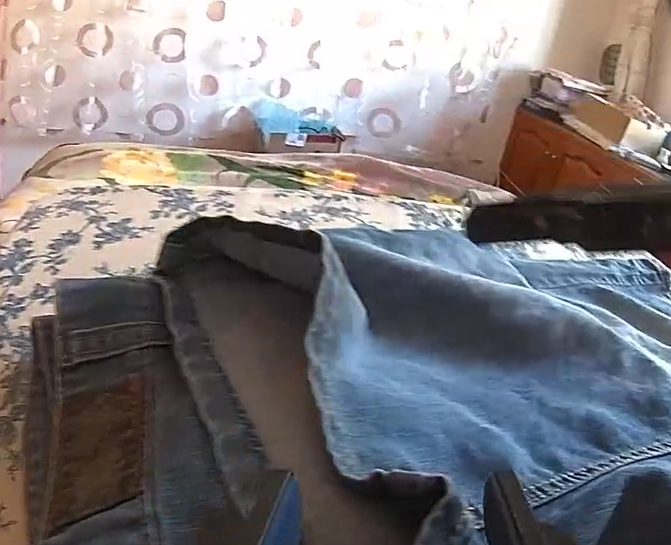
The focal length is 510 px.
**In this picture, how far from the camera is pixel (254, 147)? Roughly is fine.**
2.2 m

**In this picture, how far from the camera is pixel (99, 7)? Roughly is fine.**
1.7 m

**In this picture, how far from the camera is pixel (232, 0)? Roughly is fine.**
1.8 m

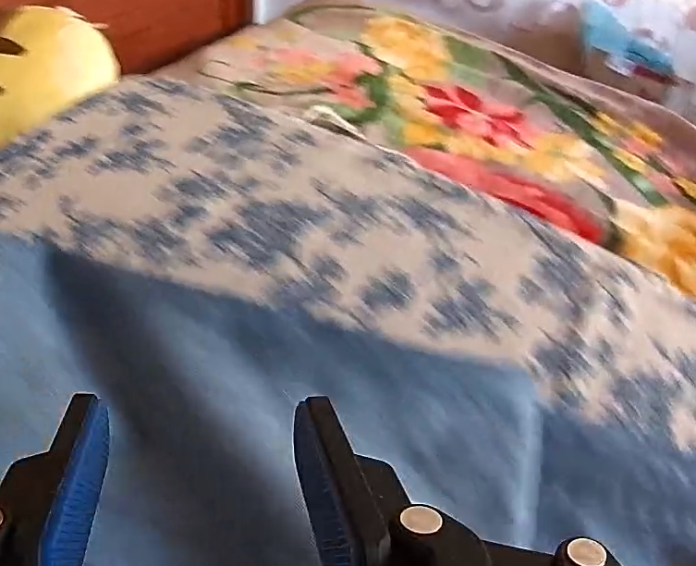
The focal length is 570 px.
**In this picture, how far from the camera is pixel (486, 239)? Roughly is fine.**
0.3 m

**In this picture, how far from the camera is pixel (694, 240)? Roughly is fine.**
0.9 m

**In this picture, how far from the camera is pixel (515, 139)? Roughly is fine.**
1.0 m

